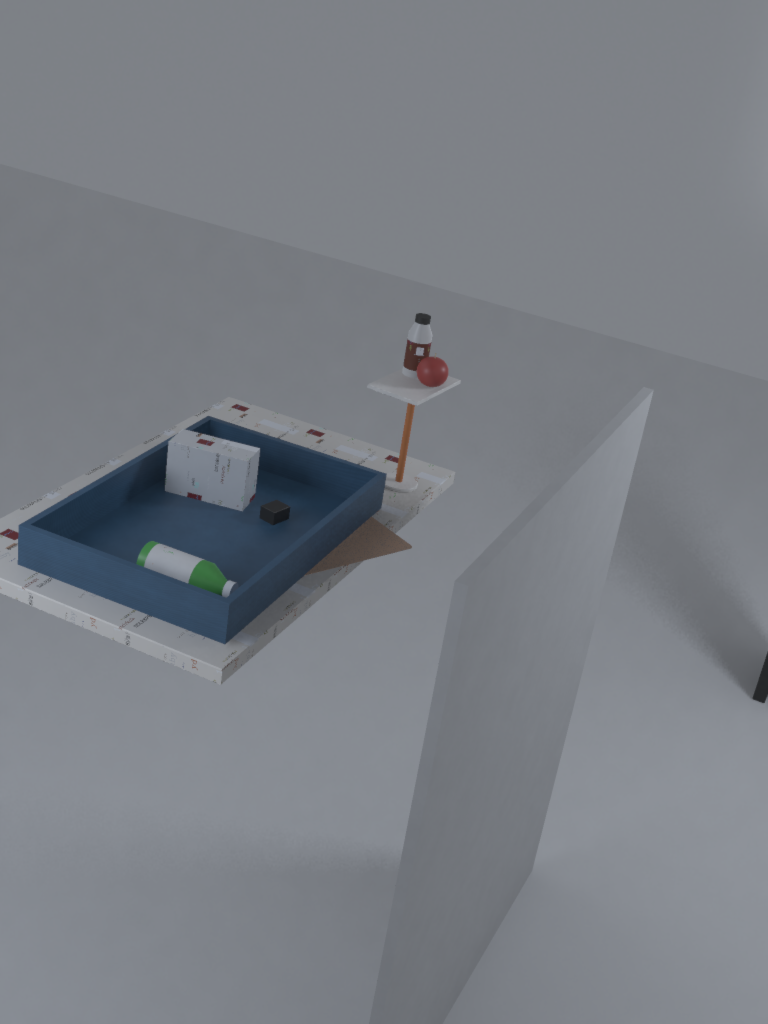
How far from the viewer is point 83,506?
7.635ft

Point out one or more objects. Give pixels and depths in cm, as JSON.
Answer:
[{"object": "box", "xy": [212, 469], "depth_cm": 247.4}, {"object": "block", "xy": [274, 512], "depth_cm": 245.0}]

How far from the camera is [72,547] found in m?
2.152

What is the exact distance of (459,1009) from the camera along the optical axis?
2699 mm

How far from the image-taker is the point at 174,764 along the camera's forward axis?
325.7 cm

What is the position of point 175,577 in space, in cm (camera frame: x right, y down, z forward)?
(-34.0, 10.7, 217.0)

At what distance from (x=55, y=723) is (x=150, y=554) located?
51.53 inches

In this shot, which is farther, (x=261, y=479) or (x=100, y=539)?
(x=261, y=479)

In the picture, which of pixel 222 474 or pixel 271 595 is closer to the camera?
pixel 271 595

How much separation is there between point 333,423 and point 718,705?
2049mm

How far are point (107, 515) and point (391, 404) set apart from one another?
3.196 m

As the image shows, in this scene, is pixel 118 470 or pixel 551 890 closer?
pixel 118 470

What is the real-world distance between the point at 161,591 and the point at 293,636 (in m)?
1.755

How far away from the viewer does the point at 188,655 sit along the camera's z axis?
205.3 centimetres

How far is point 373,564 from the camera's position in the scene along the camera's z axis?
4293mm

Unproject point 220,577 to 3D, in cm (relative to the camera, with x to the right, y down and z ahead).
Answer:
(-26.7, 10.7, 217.0)

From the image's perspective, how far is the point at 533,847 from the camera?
300.8 cm

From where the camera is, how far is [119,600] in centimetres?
215.2
